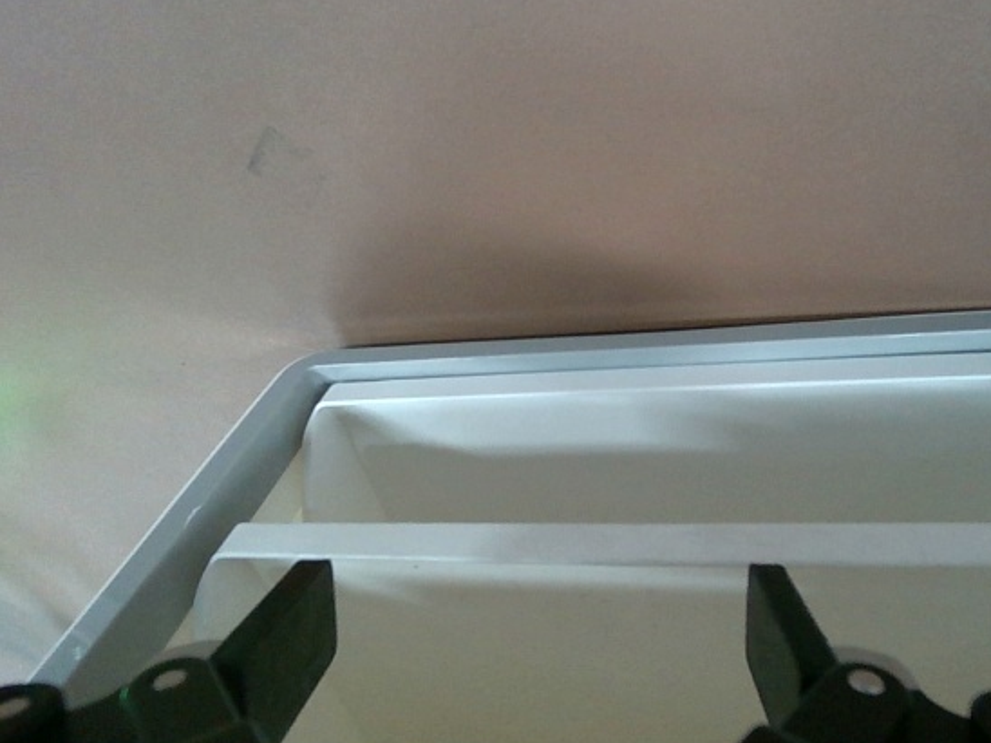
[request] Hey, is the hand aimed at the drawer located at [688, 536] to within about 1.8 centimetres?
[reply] No
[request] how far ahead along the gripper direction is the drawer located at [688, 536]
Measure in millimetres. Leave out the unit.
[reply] 12
